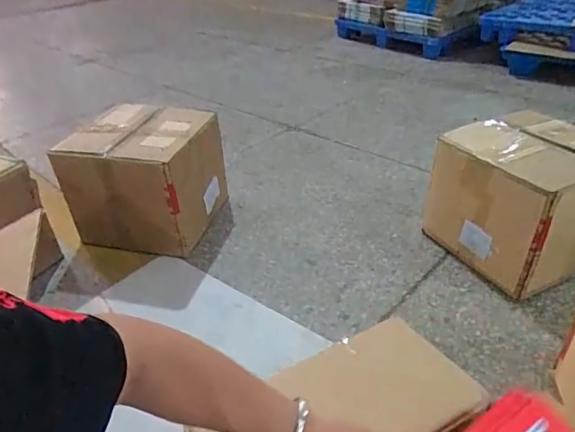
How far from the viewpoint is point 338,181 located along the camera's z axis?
185.1cm

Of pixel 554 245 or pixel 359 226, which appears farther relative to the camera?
pixel 359 226

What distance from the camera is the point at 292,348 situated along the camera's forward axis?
1167 mm

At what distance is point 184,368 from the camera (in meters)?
0.427

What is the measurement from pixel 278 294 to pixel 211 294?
20.3cm

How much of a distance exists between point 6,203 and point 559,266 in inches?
62.24

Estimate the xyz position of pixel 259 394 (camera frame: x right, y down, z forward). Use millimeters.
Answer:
(-29, 179, 456)

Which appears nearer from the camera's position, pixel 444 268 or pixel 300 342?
pixel 300 342

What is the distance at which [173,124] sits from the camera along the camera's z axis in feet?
5.102

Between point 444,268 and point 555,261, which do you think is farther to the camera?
point 444,268

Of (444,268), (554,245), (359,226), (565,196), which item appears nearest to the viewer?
(565,196)

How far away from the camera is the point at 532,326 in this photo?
115.6 centimetres

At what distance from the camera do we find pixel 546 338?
1121 millimetres

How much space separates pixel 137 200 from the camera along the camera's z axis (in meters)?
1.360

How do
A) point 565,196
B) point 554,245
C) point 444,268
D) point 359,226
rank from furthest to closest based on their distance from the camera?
point 359,226
point 444,268
point 554,245
point 565,196

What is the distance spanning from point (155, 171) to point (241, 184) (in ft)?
1.871

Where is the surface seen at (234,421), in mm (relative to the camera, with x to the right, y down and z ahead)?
(-52, 202, 448)

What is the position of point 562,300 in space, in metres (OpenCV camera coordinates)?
(0.737, 0.226, 1.214)

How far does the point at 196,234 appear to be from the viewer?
63.62 inches

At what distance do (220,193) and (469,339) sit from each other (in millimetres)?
973

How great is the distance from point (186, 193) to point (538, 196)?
105.6 centimetres

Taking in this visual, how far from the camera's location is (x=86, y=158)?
139.8 cm

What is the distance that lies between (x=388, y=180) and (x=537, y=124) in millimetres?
746
